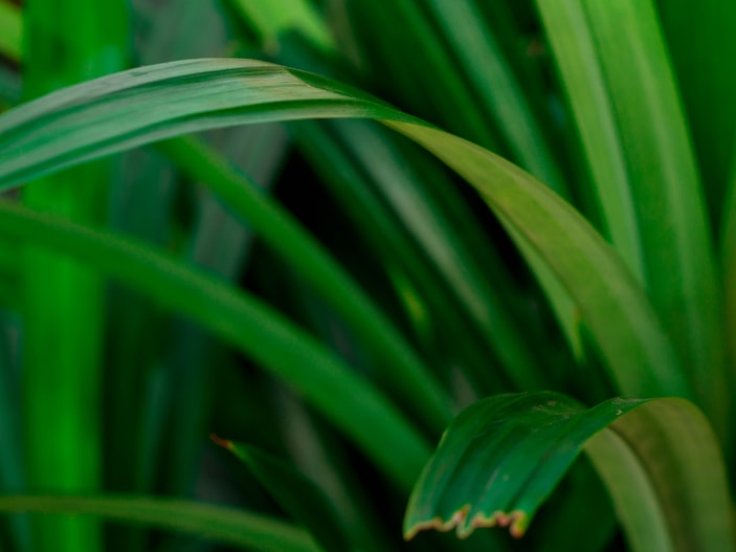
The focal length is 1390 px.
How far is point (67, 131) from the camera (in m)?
0.425
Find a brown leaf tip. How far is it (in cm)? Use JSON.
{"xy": [472, 523], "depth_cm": 43.2}
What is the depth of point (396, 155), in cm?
66.7
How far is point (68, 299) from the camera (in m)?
0.638
